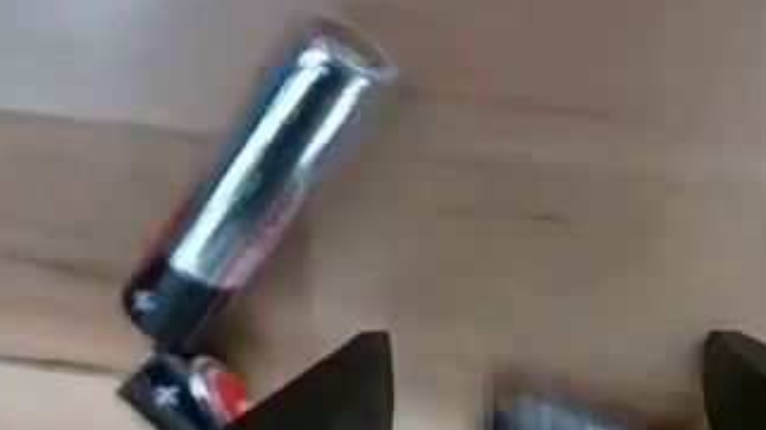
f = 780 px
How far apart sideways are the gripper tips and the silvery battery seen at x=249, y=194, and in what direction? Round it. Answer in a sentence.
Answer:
To be in line with the silvery battery seen at x=249, y=194, the fingertips should slide 0.04 m left.
